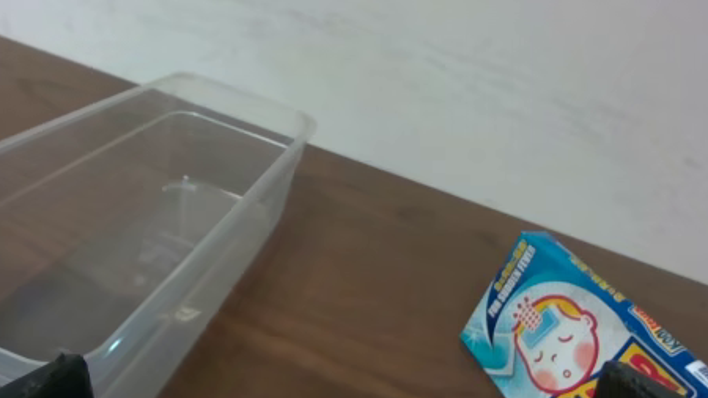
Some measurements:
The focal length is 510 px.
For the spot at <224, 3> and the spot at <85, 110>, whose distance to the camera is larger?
the spot at <224, 3>

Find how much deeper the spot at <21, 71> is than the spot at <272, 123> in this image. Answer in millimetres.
145 mm

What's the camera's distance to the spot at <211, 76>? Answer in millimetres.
612 mm

